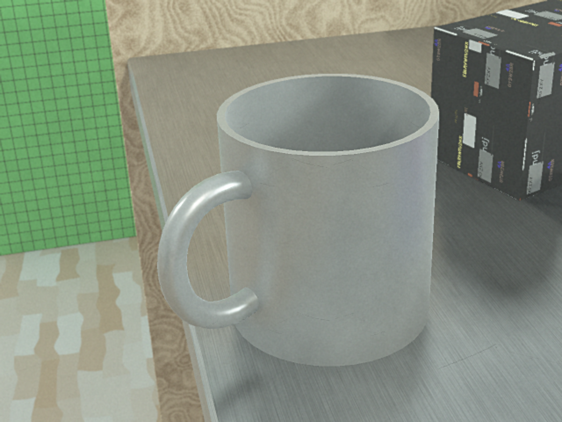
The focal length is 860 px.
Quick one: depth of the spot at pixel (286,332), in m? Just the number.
0.317
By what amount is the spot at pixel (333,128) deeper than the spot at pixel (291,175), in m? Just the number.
0.073
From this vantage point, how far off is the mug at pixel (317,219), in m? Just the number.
0.291
